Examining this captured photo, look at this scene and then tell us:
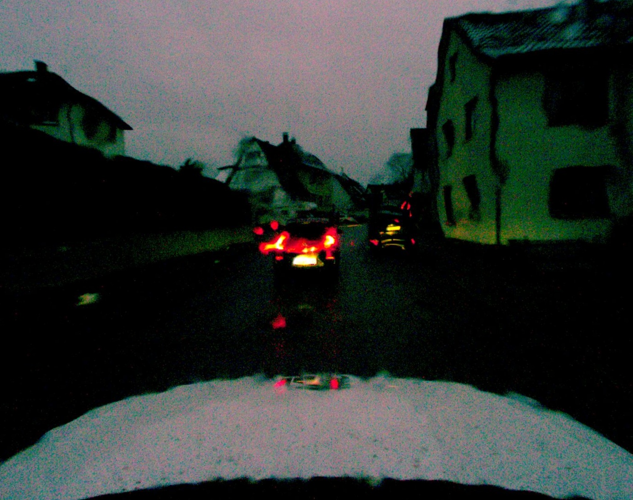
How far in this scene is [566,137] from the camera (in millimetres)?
12605

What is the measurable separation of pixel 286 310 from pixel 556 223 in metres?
8.46

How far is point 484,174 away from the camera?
13465mm

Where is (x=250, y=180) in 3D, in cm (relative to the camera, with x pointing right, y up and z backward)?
(-781, 818, -5197)

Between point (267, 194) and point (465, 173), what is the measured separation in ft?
123

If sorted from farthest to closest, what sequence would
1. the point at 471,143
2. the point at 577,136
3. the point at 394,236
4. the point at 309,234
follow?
the point at 394,236 > the point at 471,143 > the point at 577,136 > the point at 309,234

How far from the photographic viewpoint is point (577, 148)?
41.3 ft

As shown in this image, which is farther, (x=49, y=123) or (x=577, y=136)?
(x=49, y=123)

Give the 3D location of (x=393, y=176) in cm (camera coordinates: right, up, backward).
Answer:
(730, 684, -4130)

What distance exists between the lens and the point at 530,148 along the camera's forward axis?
1277 centimetres

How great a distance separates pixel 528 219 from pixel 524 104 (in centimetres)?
335

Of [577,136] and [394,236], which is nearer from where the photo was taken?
[577,136]

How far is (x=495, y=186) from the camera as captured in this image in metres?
13.0

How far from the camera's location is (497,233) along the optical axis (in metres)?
12.8

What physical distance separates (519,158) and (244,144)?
42.0m

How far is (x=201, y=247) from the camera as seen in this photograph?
17821 millimetres

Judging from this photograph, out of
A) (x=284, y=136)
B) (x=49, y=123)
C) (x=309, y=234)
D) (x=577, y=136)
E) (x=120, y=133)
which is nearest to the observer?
(x=309, y=234)

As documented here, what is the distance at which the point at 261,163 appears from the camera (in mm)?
51106

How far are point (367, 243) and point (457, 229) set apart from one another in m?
3.79

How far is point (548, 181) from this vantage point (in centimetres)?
1279

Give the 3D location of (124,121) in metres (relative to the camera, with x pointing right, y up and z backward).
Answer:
(-16.47, 10.83, -36.71)

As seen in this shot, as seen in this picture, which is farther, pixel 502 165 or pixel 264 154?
pixel 264 154

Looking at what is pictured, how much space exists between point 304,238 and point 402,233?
25.8 feet
